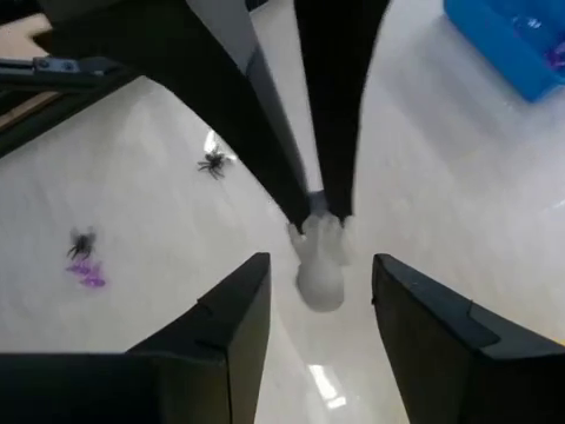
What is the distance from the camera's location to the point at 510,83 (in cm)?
31.1

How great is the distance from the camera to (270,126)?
0.081m

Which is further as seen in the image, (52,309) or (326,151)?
(52,309)

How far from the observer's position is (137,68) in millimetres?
69

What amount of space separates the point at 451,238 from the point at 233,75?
0.262 metres

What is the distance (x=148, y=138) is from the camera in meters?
0.367

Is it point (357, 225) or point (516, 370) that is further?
point (357, 225)

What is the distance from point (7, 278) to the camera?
14.07 inches

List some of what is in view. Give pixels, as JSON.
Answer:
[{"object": "blue basket", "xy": [532, 47]}]

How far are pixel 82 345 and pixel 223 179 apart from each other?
0.184 meters

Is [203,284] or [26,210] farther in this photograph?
[26,210]

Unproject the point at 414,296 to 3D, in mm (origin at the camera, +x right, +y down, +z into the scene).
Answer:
(27, 17, 78)

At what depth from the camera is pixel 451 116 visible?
315 mm

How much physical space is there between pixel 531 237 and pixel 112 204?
35.2cm

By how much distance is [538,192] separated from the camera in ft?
0.935

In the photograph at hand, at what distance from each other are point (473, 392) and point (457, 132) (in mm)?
291

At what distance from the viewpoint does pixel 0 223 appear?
0.375 metres

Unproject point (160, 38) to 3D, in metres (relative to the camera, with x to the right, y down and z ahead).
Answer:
(-0.020, -0.029, 0.064)
